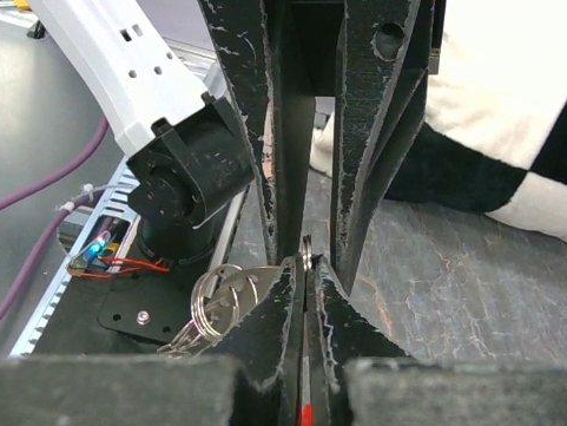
please estimate depth for the spot at <275, 31>
[inches] No need to be exact. Reply in plain English. Estimated at 5 in.
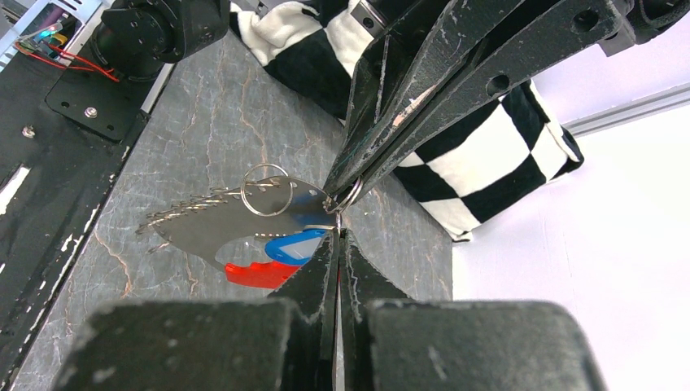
please estimate depth for the spot at <283, 147>
[inches] No need to be exact. Reply in plain English. Estimated at 21 in.
